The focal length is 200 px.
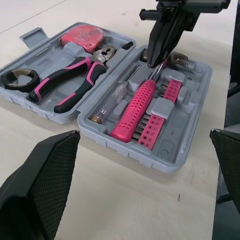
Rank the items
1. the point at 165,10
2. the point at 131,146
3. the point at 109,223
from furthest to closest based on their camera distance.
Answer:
the point at 165,10, the point at 131,146, the point at 109,223

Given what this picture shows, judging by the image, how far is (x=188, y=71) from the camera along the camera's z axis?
30.5 cm

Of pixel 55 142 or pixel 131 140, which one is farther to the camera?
pixel 131 140

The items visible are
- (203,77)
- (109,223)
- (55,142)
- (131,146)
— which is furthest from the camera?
(203,77)

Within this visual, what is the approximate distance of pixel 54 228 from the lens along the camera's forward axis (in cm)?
7.3

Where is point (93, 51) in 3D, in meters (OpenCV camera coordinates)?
(-0.042, -0.109, 0.316)

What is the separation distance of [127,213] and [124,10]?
450 mm

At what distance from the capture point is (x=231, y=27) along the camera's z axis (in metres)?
0.446

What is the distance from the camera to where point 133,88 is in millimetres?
263

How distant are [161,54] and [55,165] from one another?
19.7cm

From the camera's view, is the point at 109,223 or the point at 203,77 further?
the point at 203,77

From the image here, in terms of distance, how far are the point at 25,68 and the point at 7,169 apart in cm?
14.4

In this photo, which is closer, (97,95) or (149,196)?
(149,196)

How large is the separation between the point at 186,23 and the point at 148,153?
169mm

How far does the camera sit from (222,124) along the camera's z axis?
24.8cm

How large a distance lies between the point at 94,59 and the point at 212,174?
218 millimetres

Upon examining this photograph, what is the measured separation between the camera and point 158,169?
192 mm

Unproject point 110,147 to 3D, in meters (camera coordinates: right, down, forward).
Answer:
(-0.010, 0.029, 0.207)

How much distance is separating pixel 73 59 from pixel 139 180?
0.203m

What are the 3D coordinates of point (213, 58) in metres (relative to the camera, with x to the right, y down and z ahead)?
(0.172, -0.112, 0.350)

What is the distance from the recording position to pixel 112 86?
0.839ft

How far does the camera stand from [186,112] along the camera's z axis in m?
0.246

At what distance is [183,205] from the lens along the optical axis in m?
0.180
